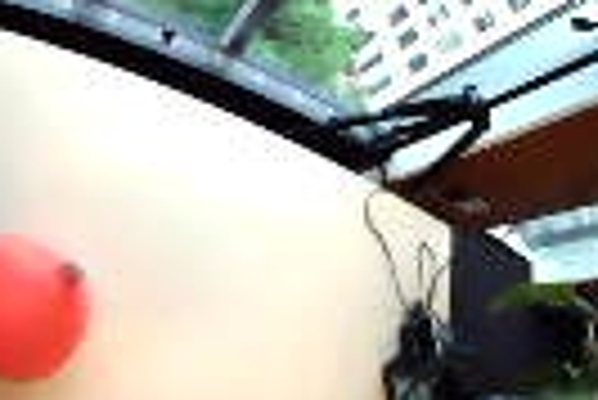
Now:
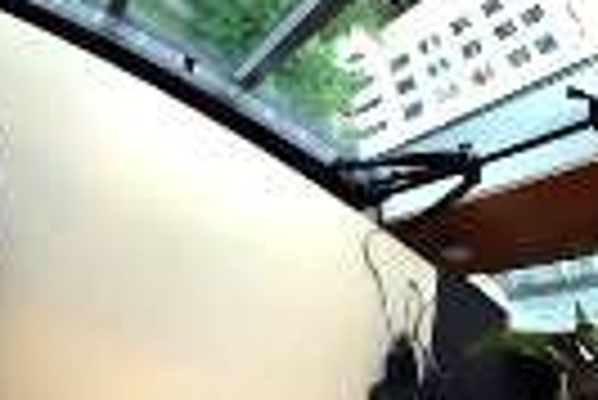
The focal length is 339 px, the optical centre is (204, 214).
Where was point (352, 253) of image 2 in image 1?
[356, 221]
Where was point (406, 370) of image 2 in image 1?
[423, 342]
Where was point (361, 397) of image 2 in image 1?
[374, 375]
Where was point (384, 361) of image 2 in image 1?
[397, 334]
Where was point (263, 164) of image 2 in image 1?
[252, 133]
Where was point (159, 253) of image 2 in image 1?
[137, 246]
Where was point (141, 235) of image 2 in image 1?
[115, 229]
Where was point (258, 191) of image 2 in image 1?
[243, 165]
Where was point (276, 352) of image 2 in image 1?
[276, 338]
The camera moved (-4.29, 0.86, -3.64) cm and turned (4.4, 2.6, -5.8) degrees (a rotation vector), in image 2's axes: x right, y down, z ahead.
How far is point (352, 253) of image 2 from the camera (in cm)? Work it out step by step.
Match in image 1: (356, 221)
Lens distortion: too large to triangulate
Depth ≈ 55.3 cm
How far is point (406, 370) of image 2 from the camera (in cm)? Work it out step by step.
Match in image 1: (423, 342)
Lens distortion: too large to triangulate
Depth ≈ 50.5 cm
